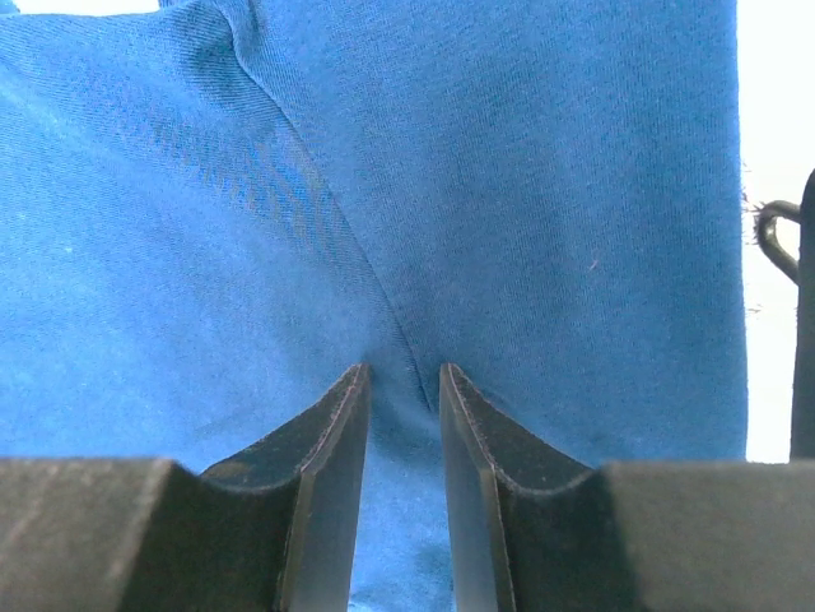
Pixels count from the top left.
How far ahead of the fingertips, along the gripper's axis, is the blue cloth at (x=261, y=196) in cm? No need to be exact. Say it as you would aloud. three centimetres
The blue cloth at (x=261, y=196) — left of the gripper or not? yes
